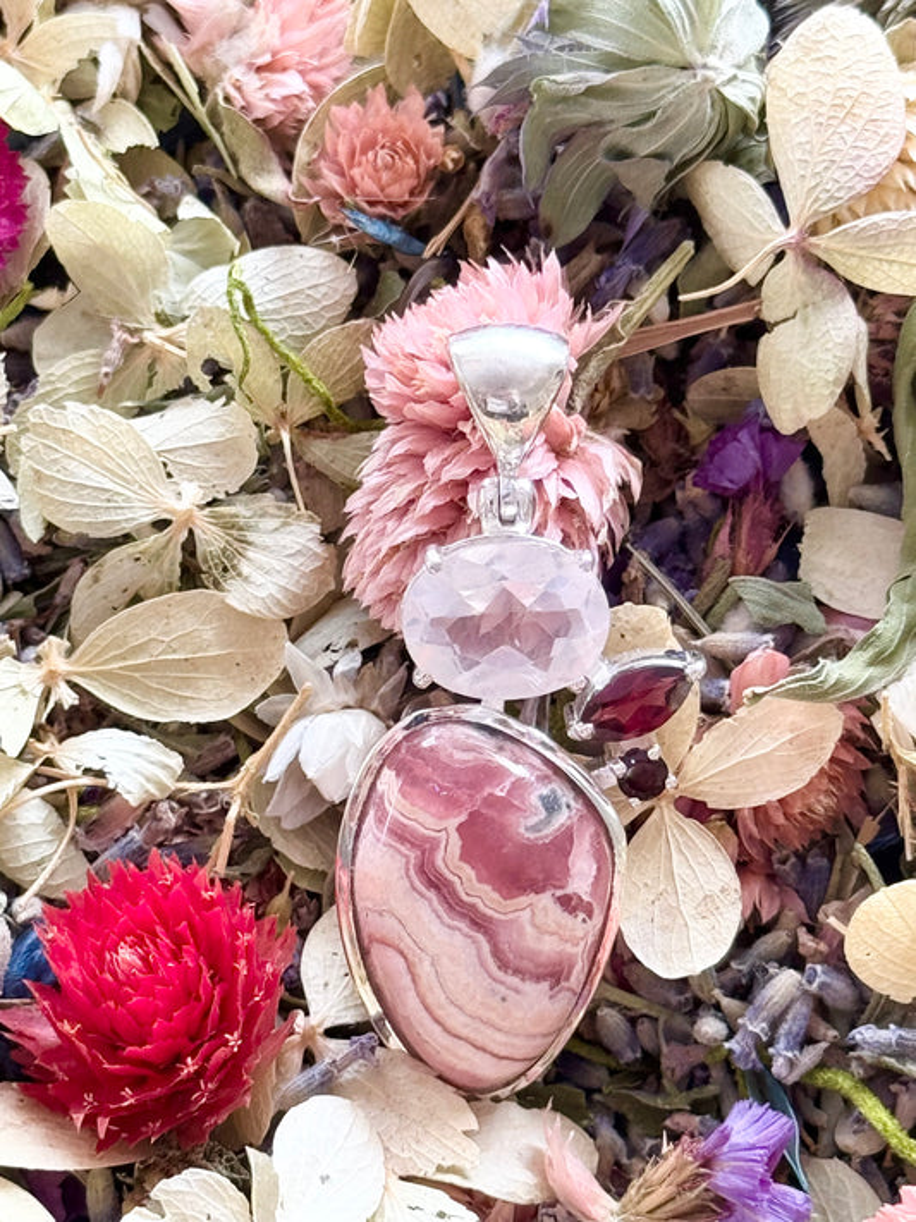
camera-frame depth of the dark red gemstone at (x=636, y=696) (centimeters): 15.5
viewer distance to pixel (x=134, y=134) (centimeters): 17.6
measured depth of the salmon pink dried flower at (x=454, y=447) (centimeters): 15.5
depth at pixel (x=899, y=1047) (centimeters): 15.5
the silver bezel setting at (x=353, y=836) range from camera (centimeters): 15.5
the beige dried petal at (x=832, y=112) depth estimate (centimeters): 15.4
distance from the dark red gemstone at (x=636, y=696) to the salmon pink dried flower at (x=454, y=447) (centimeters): 2.1
